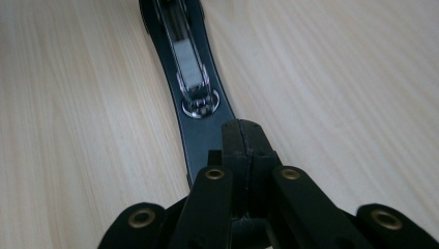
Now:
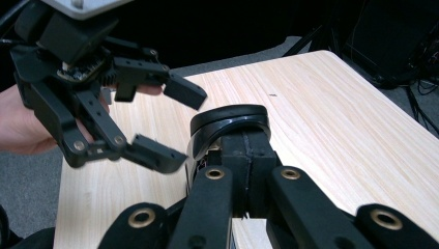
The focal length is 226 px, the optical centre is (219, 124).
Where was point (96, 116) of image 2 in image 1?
moved
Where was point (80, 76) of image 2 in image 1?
out of view
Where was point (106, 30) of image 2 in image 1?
moved
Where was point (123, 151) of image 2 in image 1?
moved
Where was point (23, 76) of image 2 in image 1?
moved
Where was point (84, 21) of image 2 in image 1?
moved
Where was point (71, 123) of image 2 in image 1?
moved
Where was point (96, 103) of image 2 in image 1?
moved
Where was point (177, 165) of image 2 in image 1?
moved
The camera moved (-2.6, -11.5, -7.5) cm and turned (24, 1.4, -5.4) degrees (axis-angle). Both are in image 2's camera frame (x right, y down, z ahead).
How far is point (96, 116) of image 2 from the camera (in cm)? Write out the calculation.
Match in image 1: it moved, so can't triangulate
Depth ≈ 15.0 cm
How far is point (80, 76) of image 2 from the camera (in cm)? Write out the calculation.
Match in image 1: out of view, so can't triangulate
Depth ≈ 15.8 cm
